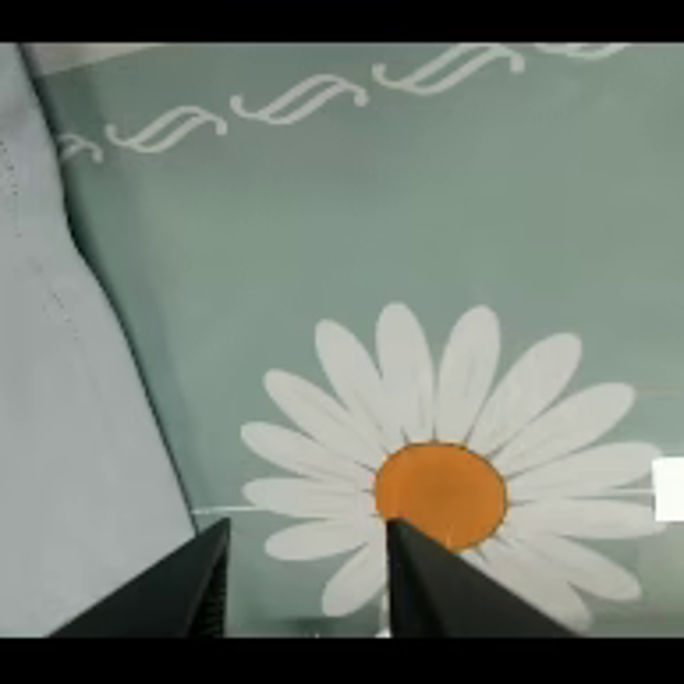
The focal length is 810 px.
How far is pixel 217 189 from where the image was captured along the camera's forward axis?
222mm

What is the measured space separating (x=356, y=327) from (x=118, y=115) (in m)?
0.086

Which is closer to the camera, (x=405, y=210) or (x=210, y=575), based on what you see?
(x=210, y=575)

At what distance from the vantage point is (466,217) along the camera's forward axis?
213mm

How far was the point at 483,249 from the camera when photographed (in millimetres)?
216

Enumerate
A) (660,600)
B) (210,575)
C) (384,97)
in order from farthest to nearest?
(660,600)
(384,97)
(210,575)

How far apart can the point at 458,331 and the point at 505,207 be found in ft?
0.120

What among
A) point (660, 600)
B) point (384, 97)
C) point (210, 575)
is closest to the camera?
point (210, 575)

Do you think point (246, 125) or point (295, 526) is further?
point (295, 526)

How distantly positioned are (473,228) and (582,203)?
0.089 feet

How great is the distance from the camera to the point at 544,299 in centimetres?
21.8

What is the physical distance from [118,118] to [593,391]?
0.149 m

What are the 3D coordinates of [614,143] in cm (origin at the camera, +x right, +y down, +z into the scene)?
(6.4, -4.7, 19.8)

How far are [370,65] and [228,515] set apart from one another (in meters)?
0.153

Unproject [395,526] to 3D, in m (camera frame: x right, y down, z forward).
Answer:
(0.012, 0.043, 0.190)

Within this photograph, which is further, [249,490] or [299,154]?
[249,490]

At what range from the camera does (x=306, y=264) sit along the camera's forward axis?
22.7 centimetres

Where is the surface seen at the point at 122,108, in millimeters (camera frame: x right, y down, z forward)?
(-58, -62, 216)

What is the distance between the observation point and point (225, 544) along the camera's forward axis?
177 millimetres

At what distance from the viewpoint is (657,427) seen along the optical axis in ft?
0.750

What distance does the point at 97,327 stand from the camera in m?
0.249

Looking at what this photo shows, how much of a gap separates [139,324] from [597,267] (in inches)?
5.17

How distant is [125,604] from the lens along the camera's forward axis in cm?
13.9
